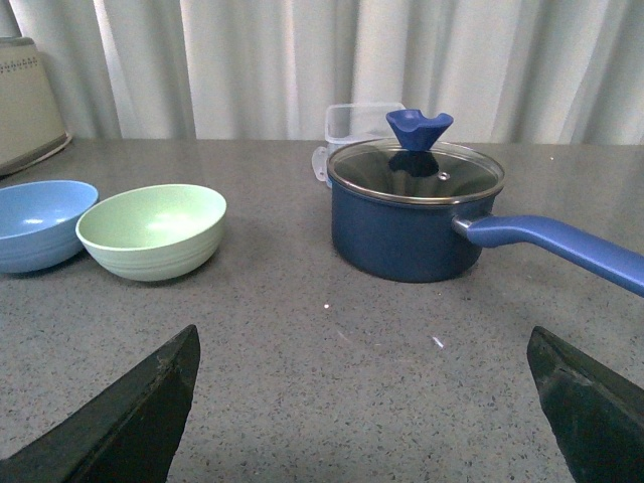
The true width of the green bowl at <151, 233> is 11.6 centimeters.
